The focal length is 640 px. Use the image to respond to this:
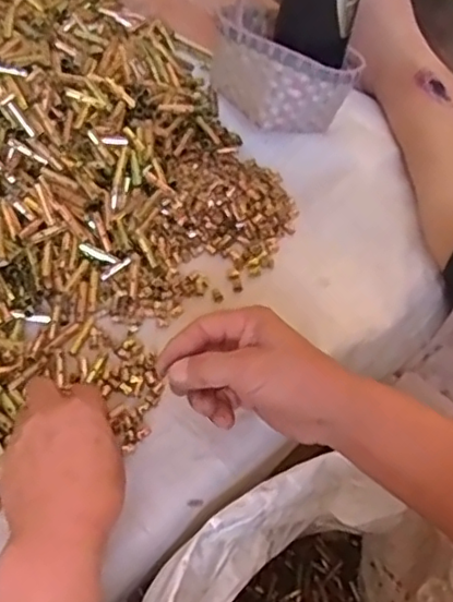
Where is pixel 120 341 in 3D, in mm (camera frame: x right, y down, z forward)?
(-92, 35, 555)

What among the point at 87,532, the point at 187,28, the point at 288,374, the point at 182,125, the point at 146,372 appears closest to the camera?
the point at 87,532

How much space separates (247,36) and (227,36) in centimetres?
2.5

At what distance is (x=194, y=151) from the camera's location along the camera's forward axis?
0.677 metres

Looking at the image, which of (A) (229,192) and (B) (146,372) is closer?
(B) (146,372)

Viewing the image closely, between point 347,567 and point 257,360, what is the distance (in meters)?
0.461

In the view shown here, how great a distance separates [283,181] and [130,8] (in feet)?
1.081

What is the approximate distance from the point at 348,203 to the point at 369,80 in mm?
217

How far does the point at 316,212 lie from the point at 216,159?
0.390ft

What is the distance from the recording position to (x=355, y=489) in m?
0.529

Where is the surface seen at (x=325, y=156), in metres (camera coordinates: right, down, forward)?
(0.104, -0.152, 0.679)

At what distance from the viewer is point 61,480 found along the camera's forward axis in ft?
1.323

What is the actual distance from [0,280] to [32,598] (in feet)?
0.989

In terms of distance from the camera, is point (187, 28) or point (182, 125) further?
point (187, 28)

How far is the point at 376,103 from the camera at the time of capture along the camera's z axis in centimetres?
74.8

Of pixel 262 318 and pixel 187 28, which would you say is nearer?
pixel 262 318

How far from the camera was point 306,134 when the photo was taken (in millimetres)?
686

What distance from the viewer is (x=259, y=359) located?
446 mm

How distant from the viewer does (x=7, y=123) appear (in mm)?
578

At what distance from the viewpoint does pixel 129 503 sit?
0.481 m

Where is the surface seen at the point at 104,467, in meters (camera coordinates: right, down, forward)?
(-0.078, 0.106, 0.409)

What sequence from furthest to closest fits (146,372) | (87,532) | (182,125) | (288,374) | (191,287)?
(182,125) > (191,287) > (146,372) > (288,374) > (87,532)

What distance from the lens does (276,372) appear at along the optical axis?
17.48 inches
